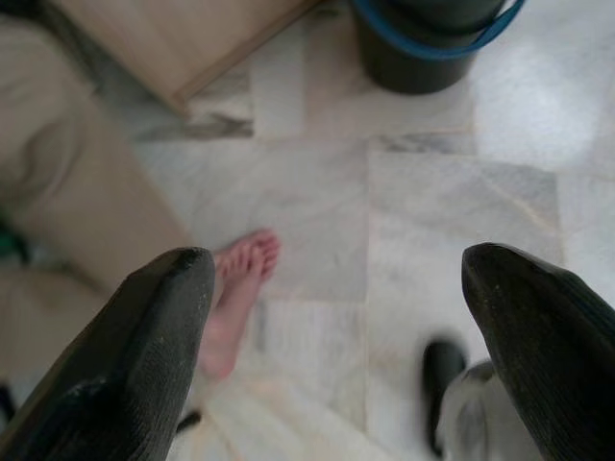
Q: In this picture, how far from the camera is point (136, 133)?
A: about 34in
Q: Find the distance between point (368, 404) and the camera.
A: about 25in
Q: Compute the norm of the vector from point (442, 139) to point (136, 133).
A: about 26in
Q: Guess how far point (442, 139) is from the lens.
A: about 28in
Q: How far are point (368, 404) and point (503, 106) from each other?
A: about 23in
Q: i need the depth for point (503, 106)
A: about 28in
